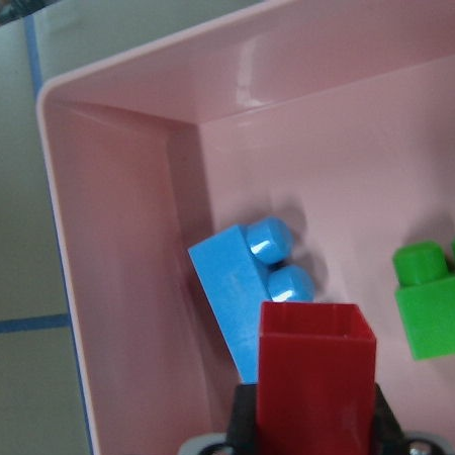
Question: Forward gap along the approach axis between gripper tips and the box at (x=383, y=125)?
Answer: 136 millimetres

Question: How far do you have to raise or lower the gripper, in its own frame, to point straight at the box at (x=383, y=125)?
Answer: Up: 114 millimetres

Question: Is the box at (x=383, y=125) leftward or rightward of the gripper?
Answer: Right

